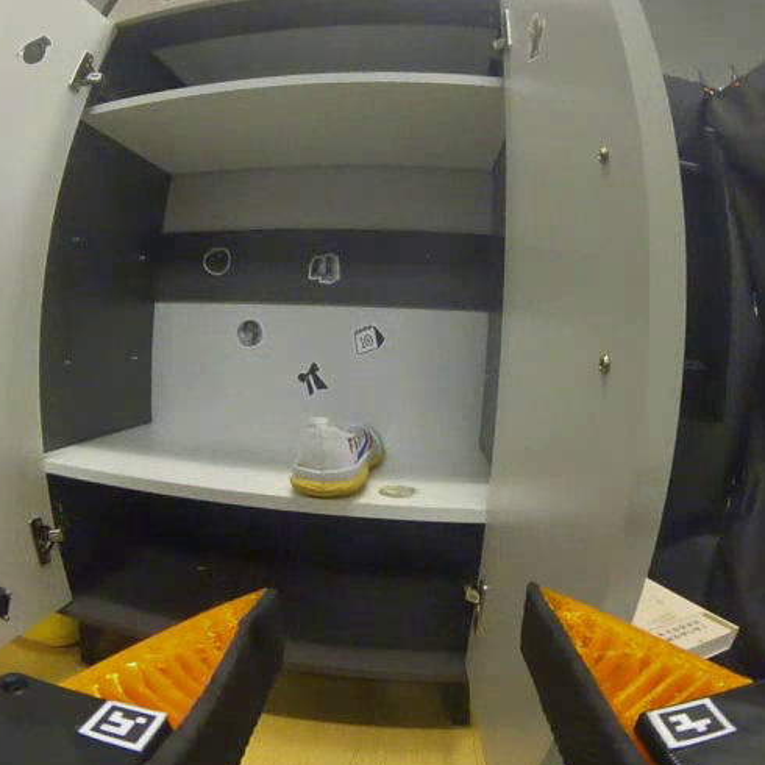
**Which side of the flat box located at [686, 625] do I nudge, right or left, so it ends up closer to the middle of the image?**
Right

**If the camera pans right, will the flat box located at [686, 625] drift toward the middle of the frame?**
Yes

